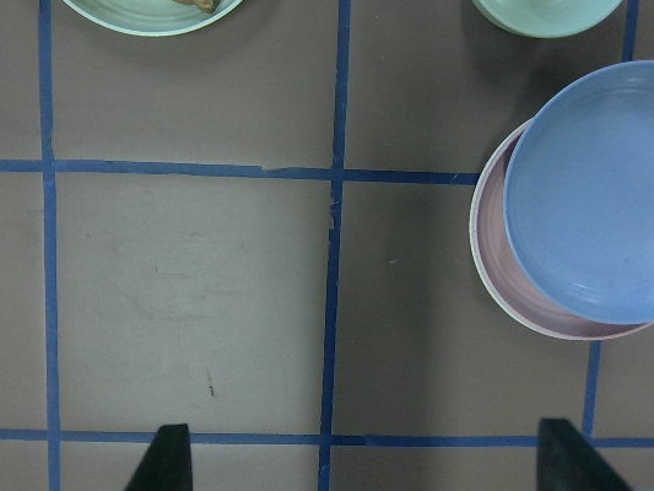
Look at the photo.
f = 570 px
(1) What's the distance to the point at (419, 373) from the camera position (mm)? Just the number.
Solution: 518
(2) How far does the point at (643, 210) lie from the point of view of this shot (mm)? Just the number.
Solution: 495
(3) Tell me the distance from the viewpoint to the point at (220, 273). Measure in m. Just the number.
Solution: 0.493
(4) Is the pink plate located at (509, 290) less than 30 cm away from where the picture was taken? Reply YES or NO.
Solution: NO
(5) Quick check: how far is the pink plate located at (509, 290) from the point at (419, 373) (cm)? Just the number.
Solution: 11.0
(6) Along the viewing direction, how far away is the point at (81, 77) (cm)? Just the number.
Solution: 46.1
